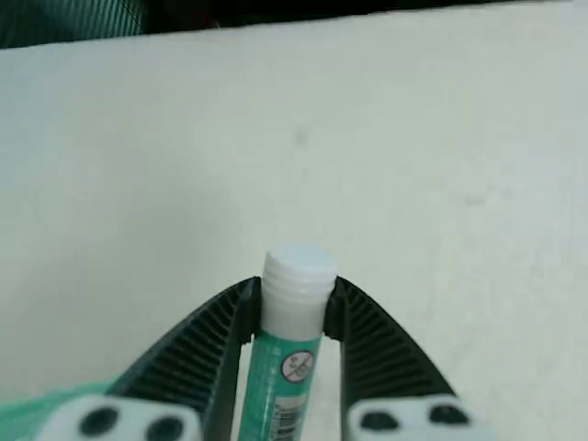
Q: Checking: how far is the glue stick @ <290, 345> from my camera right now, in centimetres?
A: Depth: 12.9 centimetres.
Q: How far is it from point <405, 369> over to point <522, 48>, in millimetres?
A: ~304 millimetres
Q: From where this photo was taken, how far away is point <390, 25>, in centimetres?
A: Roughly 33.0 centimetres from the viewpoint.
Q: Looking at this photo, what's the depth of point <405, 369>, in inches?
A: Roughly 3.6 inches from the viewpoint.
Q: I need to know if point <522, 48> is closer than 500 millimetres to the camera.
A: yep
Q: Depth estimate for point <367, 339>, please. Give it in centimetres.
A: Looks like 10.5 centimetres.
